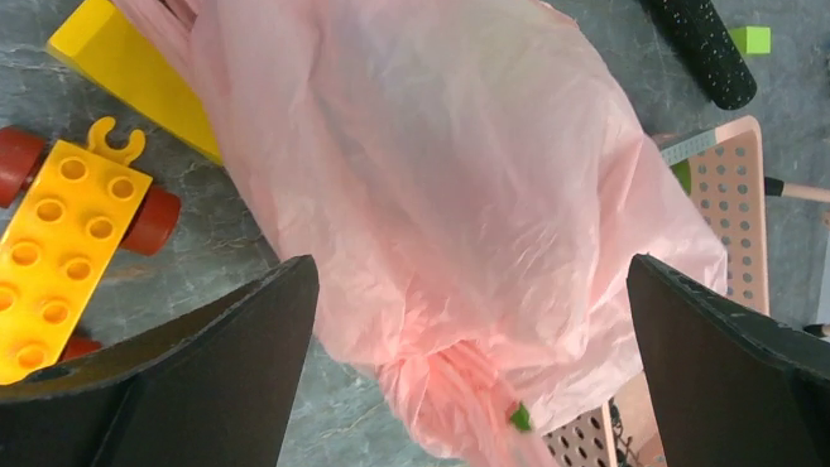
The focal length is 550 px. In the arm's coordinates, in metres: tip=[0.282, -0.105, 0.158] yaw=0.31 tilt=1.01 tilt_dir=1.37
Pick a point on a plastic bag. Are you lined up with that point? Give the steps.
Plastic bag: at (441, 157)
Where the gripper would land if lowered vertically: (377, 247)
Error right in the picture ≈ 0.011 m
Error up in the picture ≈ 0.030 m
Picture right, in the arm's axes = (cos(yaw), sin(yaw)) = (cos(0.31), sin(0.31)) = (0.952, 0.305)
Picture up, in the arm's axes = (-sin(yaw), cos(yaw)) = (-0.305, 0.952)
Move = error right · picture right + error up · picture up = 0.011 · (0.952, 0.305) + 0.030 · (-0.305, 0.952) = (0.001, 0.032) m
Goal = tip + move = (0.282, -0.105) + (0.001, 0.032) = (0.283, -0.073) m
Length of the move = √(0.001² + 0.032²) = 0.032 m
Lined up (within 0.02 m)? 0.032 ≥ 0.02, so no
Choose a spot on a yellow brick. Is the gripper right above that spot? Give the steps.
Yellow brick: at (100, 46)
Where the gripper would land if lowered vertically: (377, 247)
Error right in the picture ≈ -0.074 m
Error up in the picture ≈ 0.071 m
Picture right, in the arm's axes = (cos(yaw), sin(yaw)) = (cos(0.31), sin(0.31)) = (0.952, 0.305)
Picture up, in the arm's axes = (-sin(yaw), cos(yaw)) = (-0.305, 0.952)
Move = error right · picture right + error up · picture up = -0.074 · (0.952, 0.305) + 0.071 · (-0.305, 0.952) = (-0.092, 0.045) m
Goal = tip + move = (0.282, -0.105) + (-0.092, 0.045) = (0.190, -0.060) m
Length of the move = √((-0.092)² + 0.045²) = 0.102 m
Lined up (within 0.02 m)? 0.102 ≥ 0.02, so no
